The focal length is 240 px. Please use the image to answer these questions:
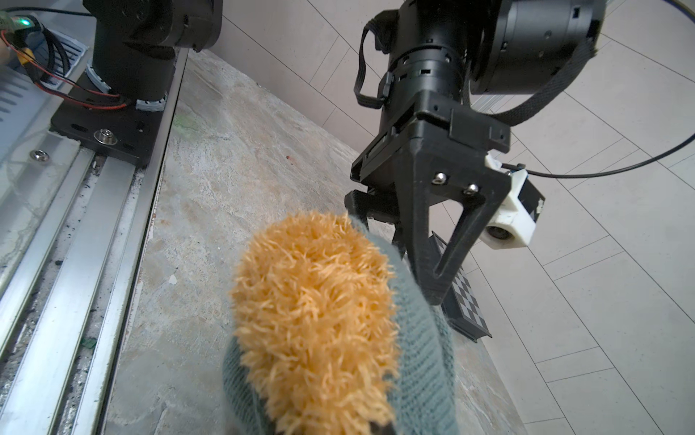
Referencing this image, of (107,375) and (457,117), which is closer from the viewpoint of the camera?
(457,117)

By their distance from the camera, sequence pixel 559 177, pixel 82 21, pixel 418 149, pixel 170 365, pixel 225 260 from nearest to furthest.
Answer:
pixel 418 149 < pixel 170 365 < pixel 225 260 < pixel 82 21 < pixel 559 177

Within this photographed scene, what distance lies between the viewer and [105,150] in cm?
23.1

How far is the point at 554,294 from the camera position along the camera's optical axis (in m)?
0.565

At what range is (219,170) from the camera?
0.323 m

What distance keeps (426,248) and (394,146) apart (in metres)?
0.057

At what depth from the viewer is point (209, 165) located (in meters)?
0.316

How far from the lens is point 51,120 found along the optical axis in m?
0.209

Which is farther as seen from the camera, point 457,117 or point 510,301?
point 510,301

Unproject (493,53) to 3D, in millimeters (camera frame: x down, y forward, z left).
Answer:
(-113, 164, -107)

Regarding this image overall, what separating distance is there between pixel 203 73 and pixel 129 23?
23.1cm

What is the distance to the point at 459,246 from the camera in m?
0.134

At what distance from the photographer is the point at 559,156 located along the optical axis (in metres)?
0.615

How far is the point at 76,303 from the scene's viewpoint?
16.9cm

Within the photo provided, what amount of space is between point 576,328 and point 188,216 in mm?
758

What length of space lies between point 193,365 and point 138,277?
0.083 meters

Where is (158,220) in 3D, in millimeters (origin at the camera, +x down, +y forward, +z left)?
(-13, 237, 171)

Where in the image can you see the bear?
(312, 308)
